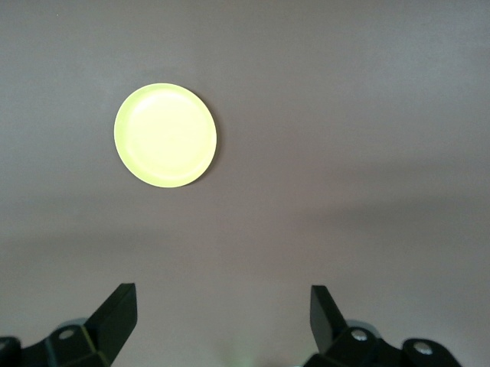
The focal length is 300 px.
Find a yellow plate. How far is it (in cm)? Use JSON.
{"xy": [164, 126], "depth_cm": 54.3}
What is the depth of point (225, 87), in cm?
52.6
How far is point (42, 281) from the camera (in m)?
0.632
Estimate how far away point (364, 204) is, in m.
0.563
